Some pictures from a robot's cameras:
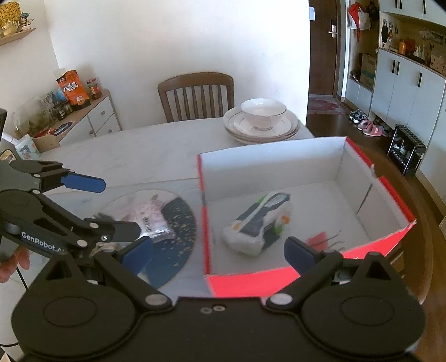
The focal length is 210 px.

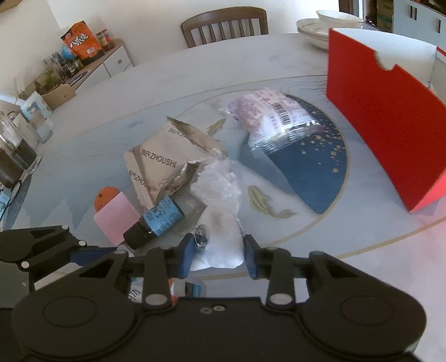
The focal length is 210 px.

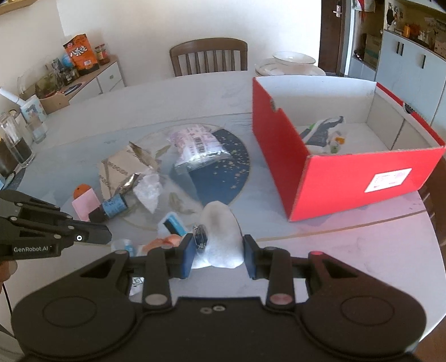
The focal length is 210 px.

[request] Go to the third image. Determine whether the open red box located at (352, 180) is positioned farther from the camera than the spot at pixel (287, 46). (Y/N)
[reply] N.
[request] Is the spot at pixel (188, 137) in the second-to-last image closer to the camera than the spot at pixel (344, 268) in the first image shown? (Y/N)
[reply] N.
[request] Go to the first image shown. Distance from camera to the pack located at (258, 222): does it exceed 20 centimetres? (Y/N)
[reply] Y.
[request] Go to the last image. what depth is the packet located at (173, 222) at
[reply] Roughly 24.0 centimetres.
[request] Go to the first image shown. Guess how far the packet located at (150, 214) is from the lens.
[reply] Roughly 34.1 centimetres.
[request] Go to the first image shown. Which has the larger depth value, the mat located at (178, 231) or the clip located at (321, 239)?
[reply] The mat.
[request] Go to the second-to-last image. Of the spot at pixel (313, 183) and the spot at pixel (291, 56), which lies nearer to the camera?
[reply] The spot at pixel (313, 183).
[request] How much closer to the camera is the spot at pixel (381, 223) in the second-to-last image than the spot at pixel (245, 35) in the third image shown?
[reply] 89.6 centimetres.
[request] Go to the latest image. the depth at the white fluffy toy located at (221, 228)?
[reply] Roughly 13.7 centimetres.
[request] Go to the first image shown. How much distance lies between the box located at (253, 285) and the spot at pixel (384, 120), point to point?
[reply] Roughly 252.3 centimetres.
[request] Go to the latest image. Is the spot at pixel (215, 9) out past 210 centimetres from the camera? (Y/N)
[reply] N.
